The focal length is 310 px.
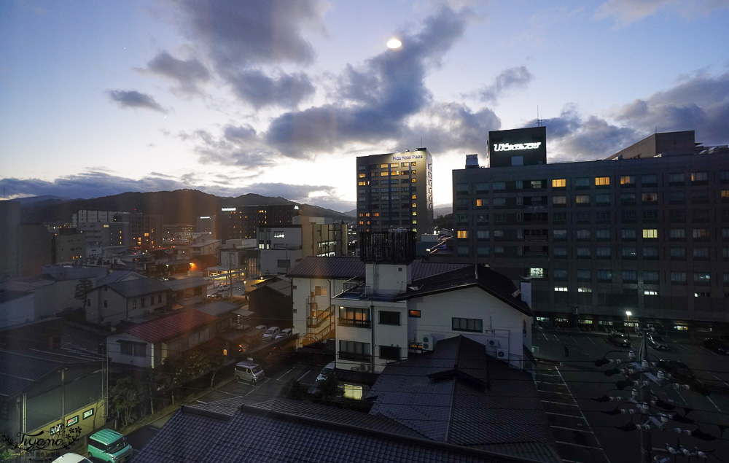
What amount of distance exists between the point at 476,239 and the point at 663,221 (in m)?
20.9

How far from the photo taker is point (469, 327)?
18641 millimetres

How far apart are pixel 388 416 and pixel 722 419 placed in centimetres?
2123

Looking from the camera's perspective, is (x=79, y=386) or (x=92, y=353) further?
(x=92, y=353)

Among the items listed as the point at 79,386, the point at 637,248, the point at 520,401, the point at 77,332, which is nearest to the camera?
the point at 520,401

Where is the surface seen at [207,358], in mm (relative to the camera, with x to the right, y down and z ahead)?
(-11660, 9414, 22844)

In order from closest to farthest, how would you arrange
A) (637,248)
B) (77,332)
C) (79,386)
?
(79,386) → (77,332) → (637,248)

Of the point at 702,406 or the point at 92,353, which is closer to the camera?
the point at 702,406

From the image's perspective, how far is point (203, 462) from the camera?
26.2 ft

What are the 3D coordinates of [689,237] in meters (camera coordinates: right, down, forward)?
(37.36, 0.67, 35.41)

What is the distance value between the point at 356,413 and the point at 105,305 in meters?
34.5

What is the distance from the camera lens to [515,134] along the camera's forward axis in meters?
44.6

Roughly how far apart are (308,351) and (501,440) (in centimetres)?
1841

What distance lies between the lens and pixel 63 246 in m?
62.1

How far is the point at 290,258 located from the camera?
4884 cm

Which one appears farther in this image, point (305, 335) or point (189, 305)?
point (189, 305)

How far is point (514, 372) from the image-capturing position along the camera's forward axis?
16422 millimetres

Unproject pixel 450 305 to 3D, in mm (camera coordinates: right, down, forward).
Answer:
(5306, 4523, 18906)

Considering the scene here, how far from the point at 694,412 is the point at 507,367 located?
12208 millimetres

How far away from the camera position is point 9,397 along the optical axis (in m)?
14.4

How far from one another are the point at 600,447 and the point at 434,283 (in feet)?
38.0

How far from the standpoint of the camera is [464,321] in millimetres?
18672

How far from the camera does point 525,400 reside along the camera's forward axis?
13.3 meters
